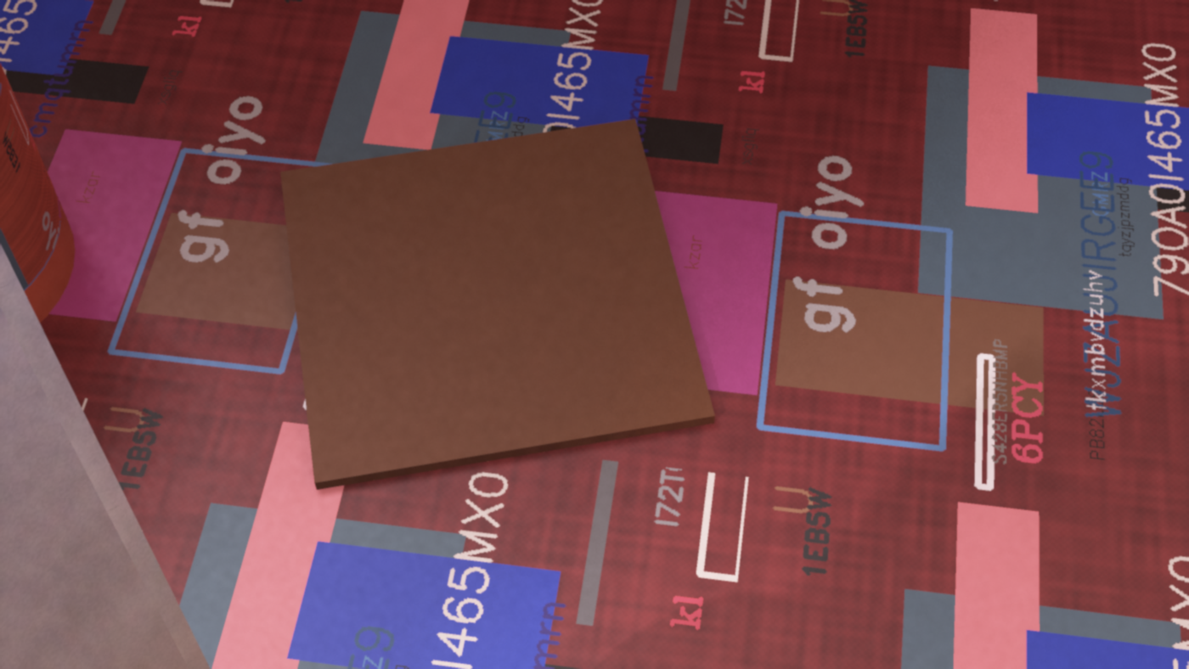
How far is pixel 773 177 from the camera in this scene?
19.07 inches

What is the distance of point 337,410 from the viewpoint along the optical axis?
1.435 feet

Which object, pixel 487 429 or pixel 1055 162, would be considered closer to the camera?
pixel 487 429

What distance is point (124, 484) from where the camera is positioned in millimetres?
430

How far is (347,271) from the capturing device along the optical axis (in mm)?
463

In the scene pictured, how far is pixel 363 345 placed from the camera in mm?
449

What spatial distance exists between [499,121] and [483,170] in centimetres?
2.2

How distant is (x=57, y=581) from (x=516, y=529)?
0.141 m

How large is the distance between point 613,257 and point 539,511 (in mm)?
79

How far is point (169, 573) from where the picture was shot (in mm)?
416

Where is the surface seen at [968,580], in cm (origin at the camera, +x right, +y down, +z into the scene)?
(9.1, 6.0, 41.3)

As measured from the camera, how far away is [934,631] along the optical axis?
1.330 ft

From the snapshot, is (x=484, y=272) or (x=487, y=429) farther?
(x=484, y=272)

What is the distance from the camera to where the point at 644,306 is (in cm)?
45.5

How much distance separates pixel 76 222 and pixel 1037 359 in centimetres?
26.7

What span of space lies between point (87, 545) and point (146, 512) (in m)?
0.121

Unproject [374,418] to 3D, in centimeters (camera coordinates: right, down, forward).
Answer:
(-5.6, 2.1, 43.6)

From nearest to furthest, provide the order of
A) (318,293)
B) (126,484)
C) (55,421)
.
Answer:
(55,421) < (126,484) < (318,293)

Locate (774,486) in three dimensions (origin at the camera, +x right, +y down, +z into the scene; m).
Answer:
(0.045, 0.038, 0.428)

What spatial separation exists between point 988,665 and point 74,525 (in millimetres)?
215

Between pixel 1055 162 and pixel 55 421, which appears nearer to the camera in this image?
pixel 55 421

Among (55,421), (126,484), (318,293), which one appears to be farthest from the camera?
(318,293)

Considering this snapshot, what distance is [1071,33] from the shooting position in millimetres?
515
